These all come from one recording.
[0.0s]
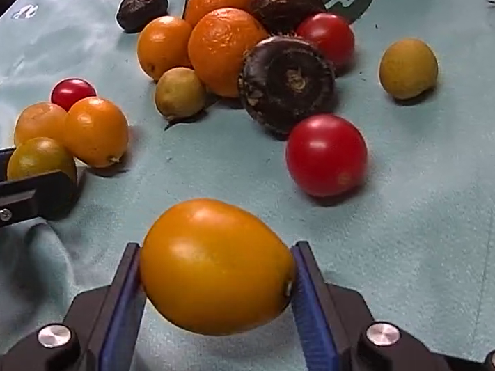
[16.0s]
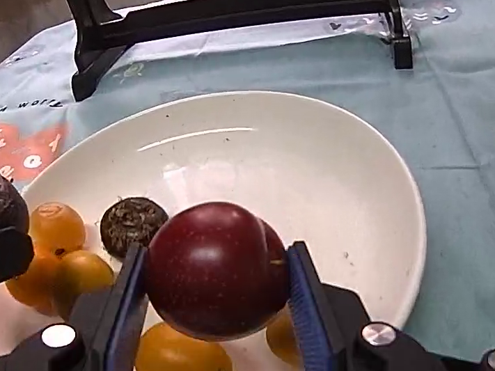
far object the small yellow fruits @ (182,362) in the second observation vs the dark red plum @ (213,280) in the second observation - the small yellow fruits
